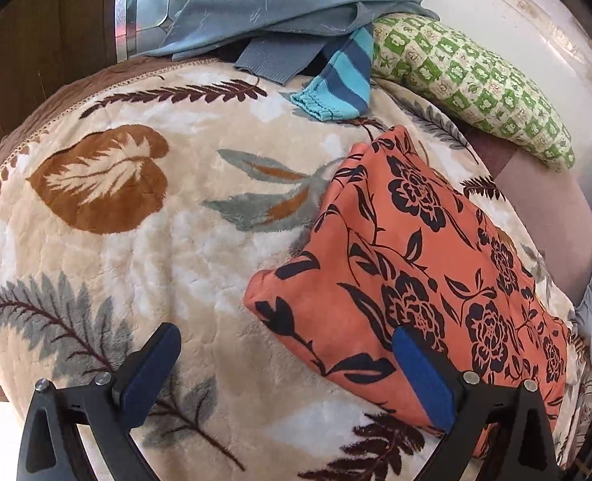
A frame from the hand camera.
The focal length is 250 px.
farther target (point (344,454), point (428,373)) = point (344,454)
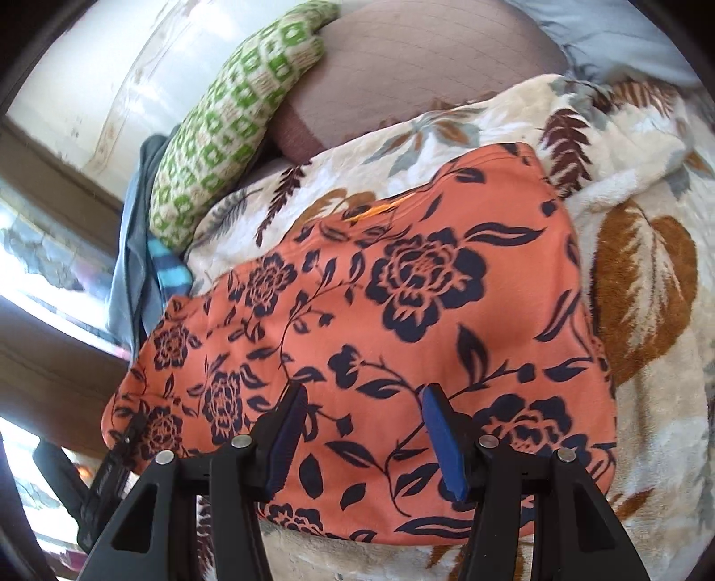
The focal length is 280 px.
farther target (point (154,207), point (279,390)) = point (154,207)
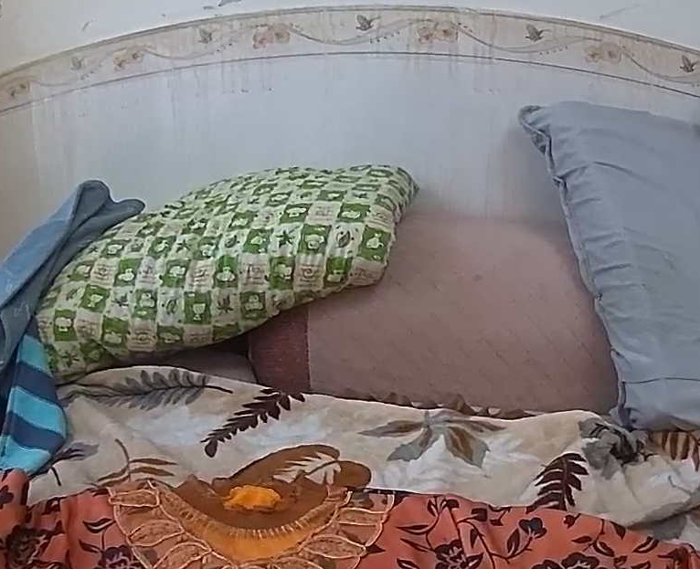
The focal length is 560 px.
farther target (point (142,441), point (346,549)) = point (142,441)
